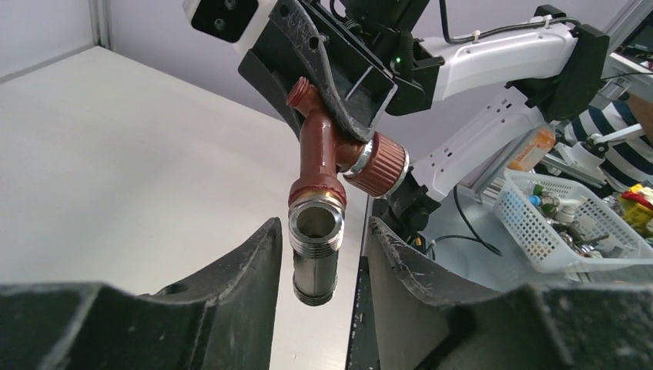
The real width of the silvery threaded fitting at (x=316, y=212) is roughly 1.8 cm.
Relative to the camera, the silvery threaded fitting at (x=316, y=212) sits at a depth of 13.6 cm.
